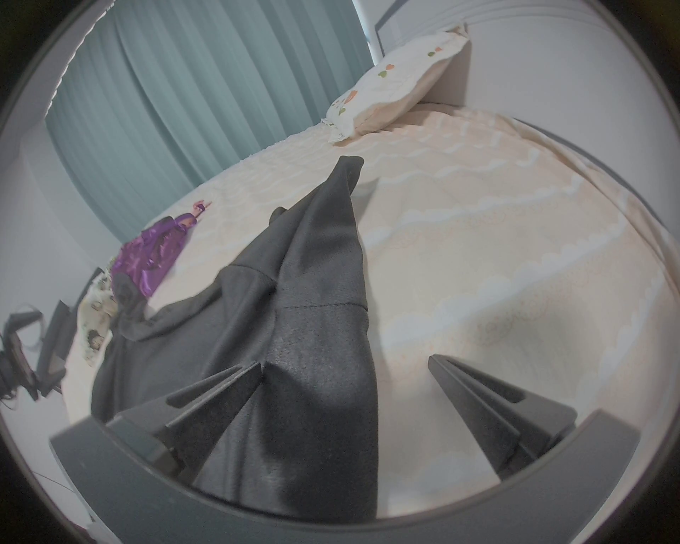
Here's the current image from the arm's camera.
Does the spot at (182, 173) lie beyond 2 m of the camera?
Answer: no
